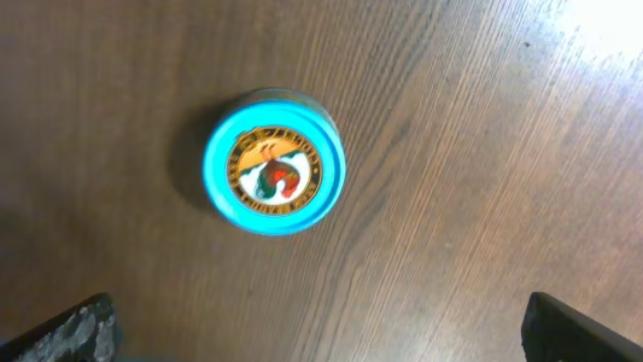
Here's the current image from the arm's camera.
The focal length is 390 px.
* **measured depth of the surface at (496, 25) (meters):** 0.210
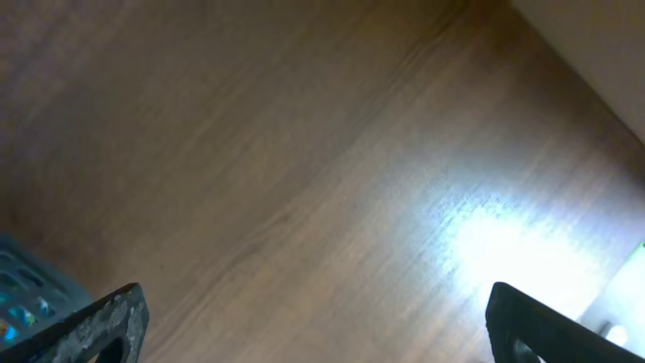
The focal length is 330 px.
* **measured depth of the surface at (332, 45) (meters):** 0.377
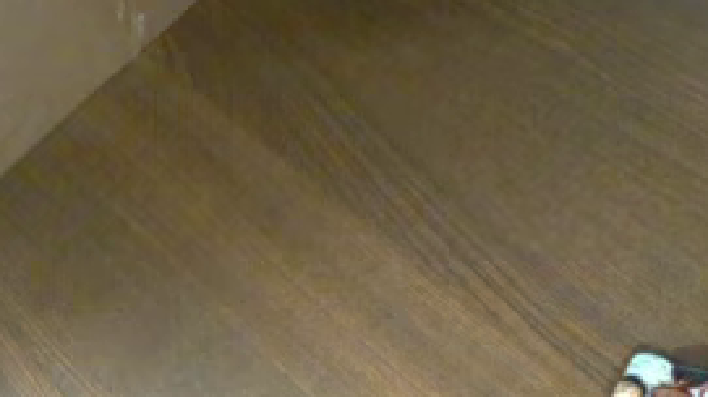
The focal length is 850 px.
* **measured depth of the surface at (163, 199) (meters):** 0.587
